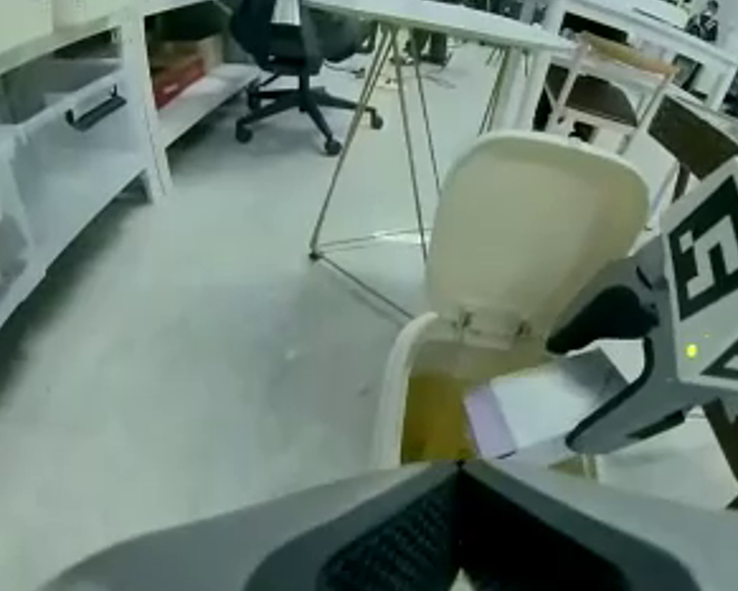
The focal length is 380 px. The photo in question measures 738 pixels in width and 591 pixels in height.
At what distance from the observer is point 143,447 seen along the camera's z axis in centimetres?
69.1

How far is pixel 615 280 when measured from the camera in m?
0.23

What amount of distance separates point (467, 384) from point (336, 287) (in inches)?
24.04

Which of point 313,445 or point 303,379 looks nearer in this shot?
point 313,445

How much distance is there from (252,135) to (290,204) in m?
0.53

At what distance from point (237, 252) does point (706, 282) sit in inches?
43.18

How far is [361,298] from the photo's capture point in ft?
3.26

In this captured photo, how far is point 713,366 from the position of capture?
0.12 metres

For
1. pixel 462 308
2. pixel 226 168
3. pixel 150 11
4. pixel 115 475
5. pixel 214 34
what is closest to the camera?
pixel 462 308

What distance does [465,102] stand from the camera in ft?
7.31

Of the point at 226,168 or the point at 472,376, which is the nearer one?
the point at 472,376

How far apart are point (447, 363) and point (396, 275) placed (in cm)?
63.4

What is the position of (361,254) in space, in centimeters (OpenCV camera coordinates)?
(-2.3, -11.7, 111.0)

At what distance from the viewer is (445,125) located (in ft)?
6.18

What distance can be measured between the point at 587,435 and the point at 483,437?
0.07 meters

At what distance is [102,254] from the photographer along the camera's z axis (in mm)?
1026

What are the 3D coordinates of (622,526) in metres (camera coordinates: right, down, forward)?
(0.047, 0.047, 0.059)

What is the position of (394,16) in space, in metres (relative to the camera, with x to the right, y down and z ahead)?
(0.020, -0.359, 0.423)

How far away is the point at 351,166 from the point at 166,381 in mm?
1025

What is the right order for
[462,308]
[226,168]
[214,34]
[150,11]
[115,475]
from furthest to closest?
1. [214,34]
2. [226,168]
3. [150,11]
4. [115,475]
5. [462,308]

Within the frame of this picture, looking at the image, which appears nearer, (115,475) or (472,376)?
(472,376)

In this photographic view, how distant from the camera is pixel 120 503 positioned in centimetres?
61.4

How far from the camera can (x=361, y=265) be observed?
42.39 inches
